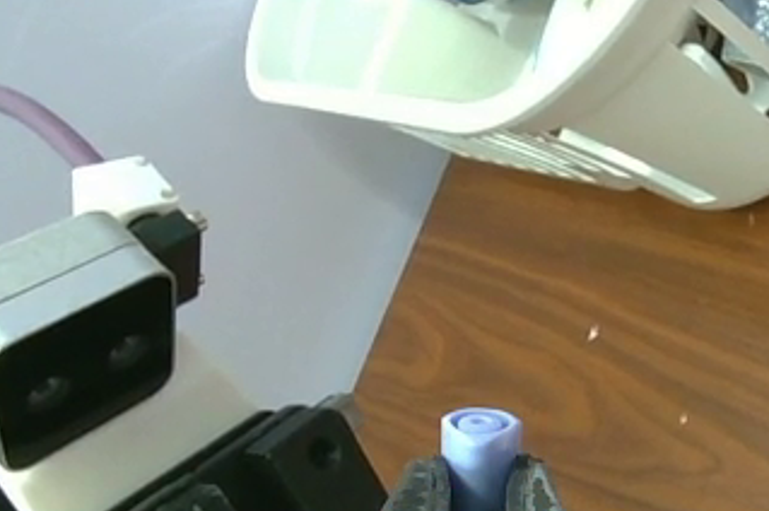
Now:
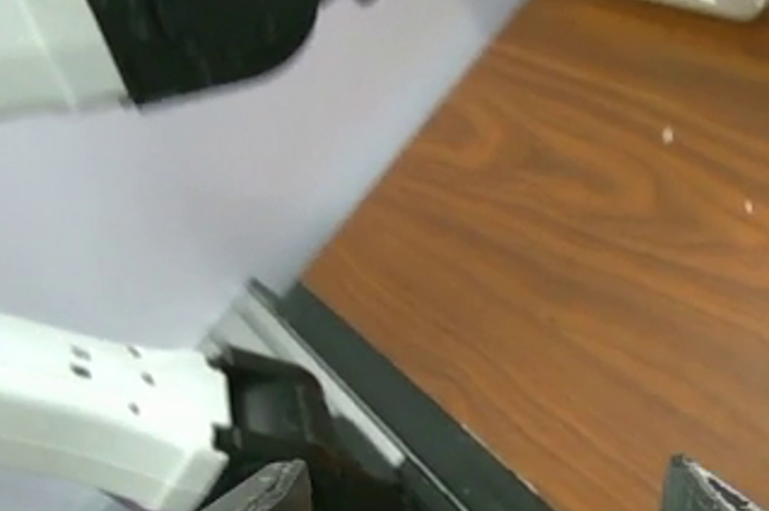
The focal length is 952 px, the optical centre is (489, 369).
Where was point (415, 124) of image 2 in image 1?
[375, 329]
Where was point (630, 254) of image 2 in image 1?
[579, 485]
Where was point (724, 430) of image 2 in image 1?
out of view
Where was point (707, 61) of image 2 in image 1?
[616, 237]
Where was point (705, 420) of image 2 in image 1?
out of view
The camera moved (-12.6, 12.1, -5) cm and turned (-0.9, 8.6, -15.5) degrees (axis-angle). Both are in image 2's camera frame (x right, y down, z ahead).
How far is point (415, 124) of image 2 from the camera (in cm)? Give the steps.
Same point in image 1: (375, 329)
Lens distortion: small
Corrected for the turn = (375, 329) rotated by (0.9, -8.6, 15.5) degrees = (245, 263)
Shift in x = 245 - 415 = -170 px
Pixels from centre = 245 - 489 = -244 px
Depth = (focal length · move right - pixels from centre · move ahead) / shift = (952 · (-12.6) - (-244) · (-5)) / (-170) = (-11995.2 - 1220) / (-170) = -13215.2 / (-170) = 77.7 cm
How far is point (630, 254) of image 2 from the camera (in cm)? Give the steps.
Same point in image 1: (579, 485)
Lens distortion: small
Corrected for the turn = (579, 485) rotated by (0.9, -8.6, 15.5) degrees = (405, 471)
Shift in x = 405 - 630 = -225 px
Pixels from centre = 405 - 489 = -84 px
Depth = (focal length · move right - pixels from centre · move ahead) / shift = (952 · (-12.6) - (-84) · (-5)) / (-225) = (-11995.2 - 420) / (-225) = -12415.2 / (-225) = 55.2 cm
